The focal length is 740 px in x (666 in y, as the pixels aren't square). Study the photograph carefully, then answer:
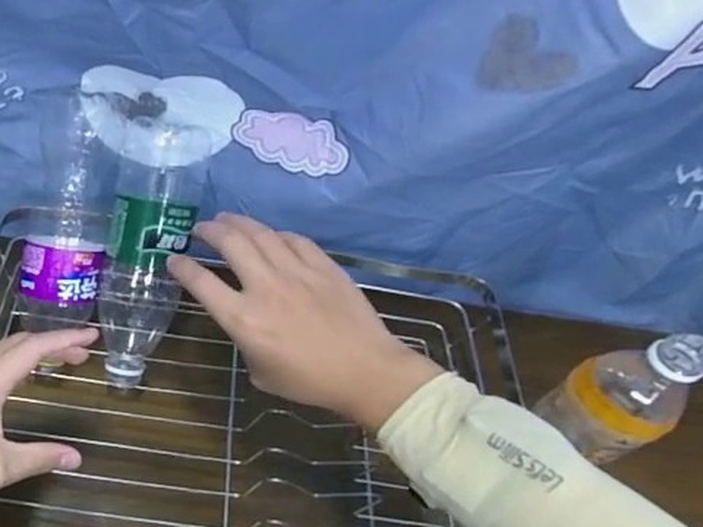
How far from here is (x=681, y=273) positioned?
2.526ft

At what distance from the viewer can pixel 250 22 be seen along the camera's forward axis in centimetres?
44.9

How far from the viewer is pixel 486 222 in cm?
68.1

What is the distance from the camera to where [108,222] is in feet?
1.745

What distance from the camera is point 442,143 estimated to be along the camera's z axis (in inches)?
21.64

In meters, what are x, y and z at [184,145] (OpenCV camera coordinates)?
(-0.122, -0.099, 0.546)

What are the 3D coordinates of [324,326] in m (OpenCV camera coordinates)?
(-0.015, 0.040, 0.432)

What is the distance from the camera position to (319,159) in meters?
0.579

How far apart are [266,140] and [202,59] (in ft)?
0.390

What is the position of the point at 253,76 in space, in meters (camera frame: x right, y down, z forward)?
(-0.065, -0.138, 0.503)

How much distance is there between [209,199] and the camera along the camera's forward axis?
60.5 centimetres

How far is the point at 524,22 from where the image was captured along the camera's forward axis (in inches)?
20.07

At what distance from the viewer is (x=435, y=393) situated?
41.3cm
